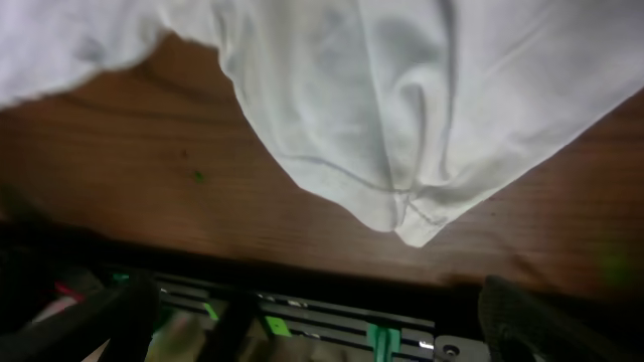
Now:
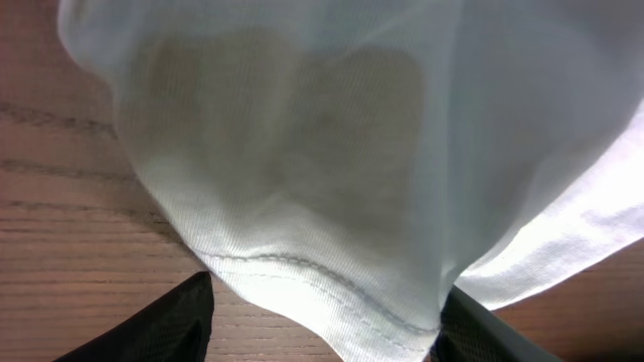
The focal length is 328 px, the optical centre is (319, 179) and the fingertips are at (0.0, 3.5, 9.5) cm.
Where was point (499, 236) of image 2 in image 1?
[423, 146]
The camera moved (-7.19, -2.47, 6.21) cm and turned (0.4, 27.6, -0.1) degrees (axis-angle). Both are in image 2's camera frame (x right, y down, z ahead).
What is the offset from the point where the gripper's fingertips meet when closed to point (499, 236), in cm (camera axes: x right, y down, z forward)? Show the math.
Same point in image 1: (423, 146)
Lens distortion: small
Without the rotation = (423, 146) rotated by (-0.4, -27.6, 0.1) degrees = (261, 149)
Disparity in x = 261 − 499 = -238 px
Pixels from centre = 261 − 319 = -58 px
Depth = (focal length × move right − pixels from centre × move ahead) / disparity = (328 × (-7.19) − (-58) × 6.21) / (-238) = (-2358.32 − (-360.18)) / (-238) = -1998.14 / (-238) = 8.4 cm
Right of the camera = (x − centre x) × depth / focal length = (499 − 319) × 8.4 / 328 = 4.6 cm
Down from the camera = (y − centre y) × depth / focal length = (236 − 179) × 8.4 / 328 = 1.5 cm
Offset = (right, down, depth) − fingertips = (4.6, 1.5, 8.4) − (0.0, 3.5, 9.5) = (4.6, -2.0, -1.1) cm
Between the fingers? no
